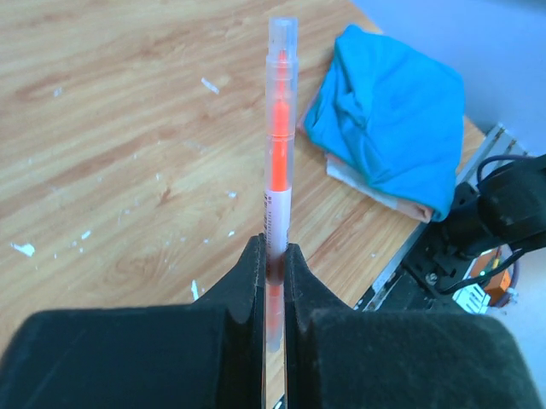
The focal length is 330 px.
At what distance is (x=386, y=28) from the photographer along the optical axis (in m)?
0.643

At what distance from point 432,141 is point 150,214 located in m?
0.379

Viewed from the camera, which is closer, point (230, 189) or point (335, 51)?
point (230, 189)

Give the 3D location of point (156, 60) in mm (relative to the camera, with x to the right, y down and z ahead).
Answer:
(-140, -170, 382)

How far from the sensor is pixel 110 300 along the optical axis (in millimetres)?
264

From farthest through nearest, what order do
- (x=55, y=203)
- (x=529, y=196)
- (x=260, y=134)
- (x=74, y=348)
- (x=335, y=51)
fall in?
(x=335, y=51) → (x=260, y=134) → (x=529, y=196) → (x=55, y=203) → (x=74, y=348)

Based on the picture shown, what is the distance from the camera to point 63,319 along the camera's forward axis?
3.4 centimetres

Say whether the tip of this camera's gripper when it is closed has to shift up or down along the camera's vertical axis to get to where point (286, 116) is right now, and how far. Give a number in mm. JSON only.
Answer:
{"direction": "up", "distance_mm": 49}

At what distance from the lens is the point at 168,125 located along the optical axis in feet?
1.152

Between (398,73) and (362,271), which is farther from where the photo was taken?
(398,73)

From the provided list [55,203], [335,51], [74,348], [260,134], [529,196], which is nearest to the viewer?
[74,348]

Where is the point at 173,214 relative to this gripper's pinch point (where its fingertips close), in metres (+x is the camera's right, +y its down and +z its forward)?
(-0.097, -0.012, 0.163)

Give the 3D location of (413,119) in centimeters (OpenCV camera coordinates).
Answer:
(19.0, -12.4, 46.7)

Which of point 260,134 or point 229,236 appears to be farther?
point 260,134

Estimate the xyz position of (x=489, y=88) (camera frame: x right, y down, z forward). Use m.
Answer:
(0.379, -0.215, 0.592)

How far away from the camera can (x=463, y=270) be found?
0.410 m

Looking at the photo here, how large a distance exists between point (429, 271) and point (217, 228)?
0.251m

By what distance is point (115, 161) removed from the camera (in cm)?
31.4

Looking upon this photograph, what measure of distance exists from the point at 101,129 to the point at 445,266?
407 millimetres

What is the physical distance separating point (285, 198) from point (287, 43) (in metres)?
0.053

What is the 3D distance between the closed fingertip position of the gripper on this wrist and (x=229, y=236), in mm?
181

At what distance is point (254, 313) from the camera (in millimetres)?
75

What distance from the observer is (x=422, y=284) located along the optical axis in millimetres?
380

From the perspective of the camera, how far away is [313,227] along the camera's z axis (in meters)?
0.364

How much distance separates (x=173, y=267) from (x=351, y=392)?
0.283 m

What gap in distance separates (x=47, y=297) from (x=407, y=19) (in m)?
0.694

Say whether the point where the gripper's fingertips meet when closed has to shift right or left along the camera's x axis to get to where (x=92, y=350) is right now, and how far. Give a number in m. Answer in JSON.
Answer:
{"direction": "left", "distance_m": 0.017}
